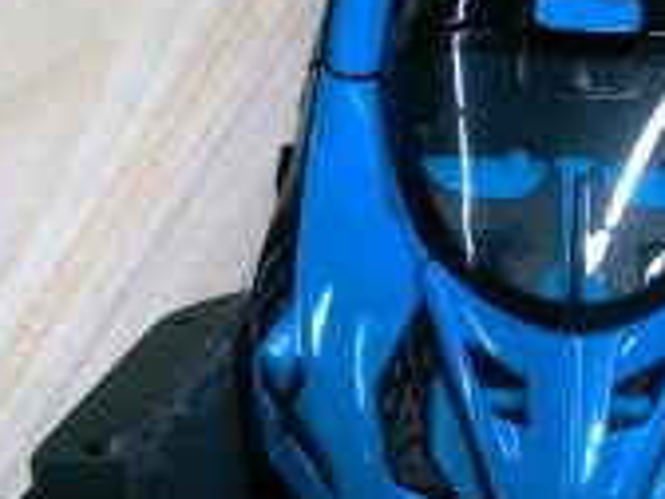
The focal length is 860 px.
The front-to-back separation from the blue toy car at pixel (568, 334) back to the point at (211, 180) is 5.6 centimetres.
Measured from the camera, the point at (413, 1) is 9.2 centimetres away.
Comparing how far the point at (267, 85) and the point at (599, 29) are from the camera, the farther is the point at (267, 85).
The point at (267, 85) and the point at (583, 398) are 8.2 centimetres apart.
